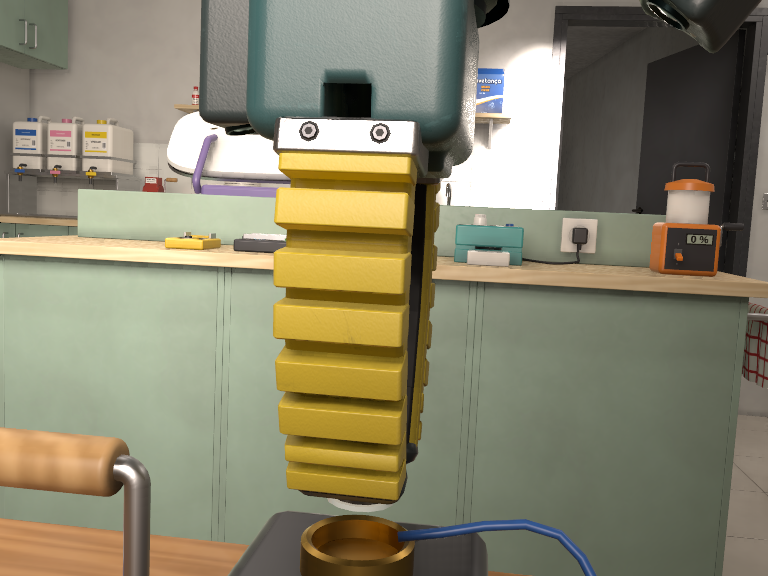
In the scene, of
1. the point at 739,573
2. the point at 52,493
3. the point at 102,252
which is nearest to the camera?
the point at 102,252

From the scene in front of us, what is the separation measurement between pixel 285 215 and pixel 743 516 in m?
2.788

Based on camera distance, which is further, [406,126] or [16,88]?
[16,88]

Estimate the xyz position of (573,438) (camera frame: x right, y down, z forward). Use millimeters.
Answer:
(405, 322, 1552)

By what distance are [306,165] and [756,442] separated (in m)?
3.770

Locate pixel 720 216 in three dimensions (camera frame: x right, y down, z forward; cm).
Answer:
(183.1, -38.9, 395.4)

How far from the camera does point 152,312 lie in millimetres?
1653

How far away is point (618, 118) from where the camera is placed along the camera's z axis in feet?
19.973

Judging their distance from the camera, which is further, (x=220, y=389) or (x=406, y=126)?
(x=220, y=389)

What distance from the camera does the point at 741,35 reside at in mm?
3849

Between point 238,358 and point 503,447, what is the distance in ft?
2.029

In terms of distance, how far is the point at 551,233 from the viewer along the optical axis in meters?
1.798

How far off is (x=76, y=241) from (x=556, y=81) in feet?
9.397

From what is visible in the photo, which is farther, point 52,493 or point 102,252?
point 52,493

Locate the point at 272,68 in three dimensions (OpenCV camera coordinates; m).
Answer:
(-0.026, -0.051, 0.168)

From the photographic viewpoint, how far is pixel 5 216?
12.394 ft

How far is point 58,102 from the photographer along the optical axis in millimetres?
4261

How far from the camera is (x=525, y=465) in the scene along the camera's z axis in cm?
157.1

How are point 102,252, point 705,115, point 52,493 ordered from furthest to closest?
point 705,115 > point 52,493 > point 102,252

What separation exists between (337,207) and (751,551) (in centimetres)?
251.3

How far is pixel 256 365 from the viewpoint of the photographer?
1631mm

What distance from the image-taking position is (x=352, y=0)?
0.535 feet

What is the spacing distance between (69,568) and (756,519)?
2607 millimetres
